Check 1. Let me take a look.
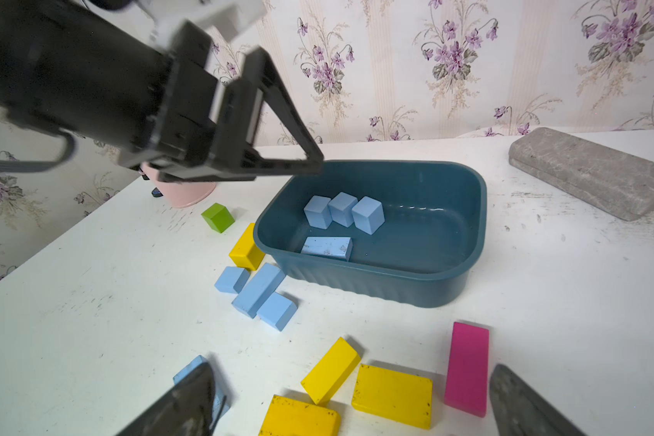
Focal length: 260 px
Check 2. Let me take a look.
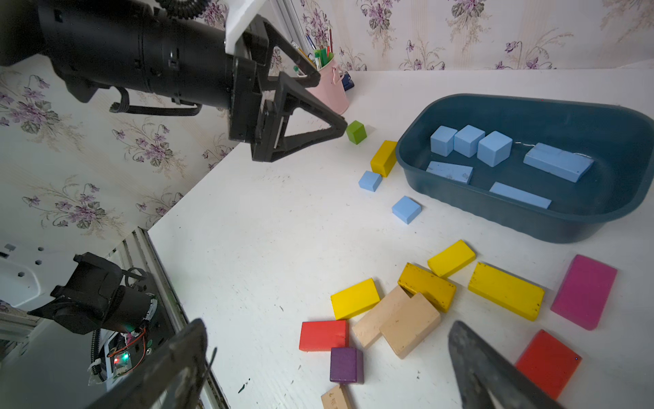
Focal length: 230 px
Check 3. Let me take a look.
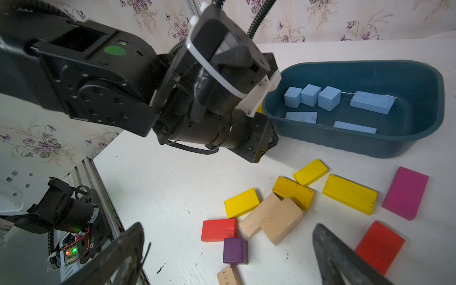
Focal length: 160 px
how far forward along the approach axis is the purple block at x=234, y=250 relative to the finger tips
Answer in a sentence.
The along-axis distance from the fingertips to the purple block at x=234, y=250 works out to 80 mm.

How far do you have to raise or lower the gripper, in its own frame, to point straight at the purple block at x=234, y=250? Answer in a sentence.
Looking through the wrist camera, the vertical separation between the gripper's forward line and the purple block at x=234, y=250 is 148 mm down.

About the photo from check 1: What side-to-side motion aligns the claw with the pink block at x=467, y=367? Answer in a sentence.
For the fingers to line up with the pink block at x=467, y=367, the hand should shift 89 mm right.

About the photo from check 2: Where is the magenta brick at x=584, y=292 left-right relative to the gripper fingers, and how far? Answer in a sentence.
I need to move sideways to line up with the magenta brick at x=584, y=292, and the move is 243 mm right.

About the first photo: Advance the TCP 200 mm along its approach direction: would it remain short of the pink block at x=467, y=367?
No

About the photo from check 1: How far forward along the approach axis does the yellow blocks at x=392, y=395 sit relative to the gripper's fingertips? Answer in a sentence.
The gripper's remaining advance to be level with the yellow blocks at x=392, y=395 is 67 mm.

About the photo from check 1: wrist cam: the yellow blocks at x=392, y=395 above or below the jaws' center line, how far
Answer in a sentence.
The vertical component of the yellow blocks at x=392, y=395's offset from the gripper axis, in the wrist image, is 112 mm down.

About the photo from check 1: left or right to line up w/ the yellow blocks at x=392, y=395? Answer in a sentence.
Measured against the claw, the yellow blocks at x=392, y=395 lie right.

